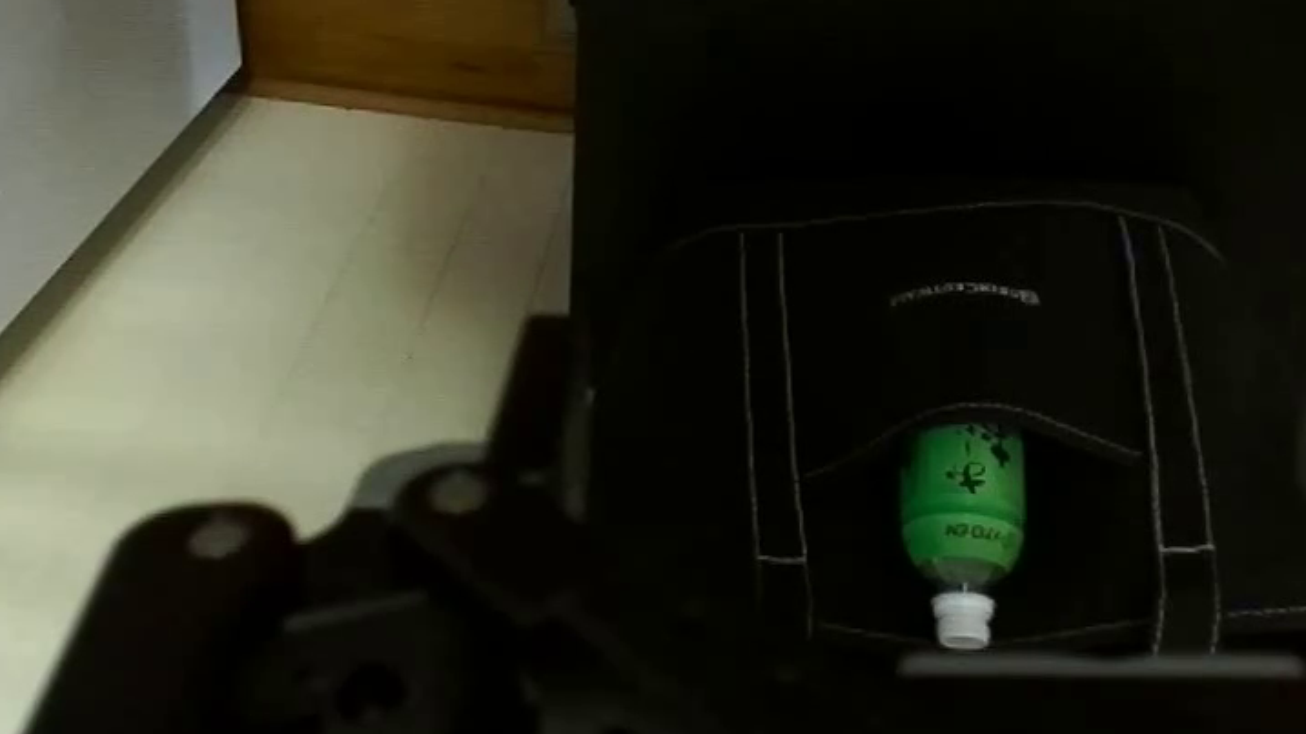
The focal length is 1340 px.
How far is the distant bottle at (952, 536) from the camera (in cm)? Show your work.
True size ≈ 5.9 cm
Endpoints: (904, 536), (1022, 536)
Apparent size = 1022 - 904 = 118 px
Distance = focal length · true size / apparent size = 1340 · 5.9 / 118 = 67.0 cm
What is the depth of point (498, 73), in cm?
140.7
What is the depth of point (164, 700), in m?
0.089
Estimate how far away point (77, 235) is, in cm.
108.9
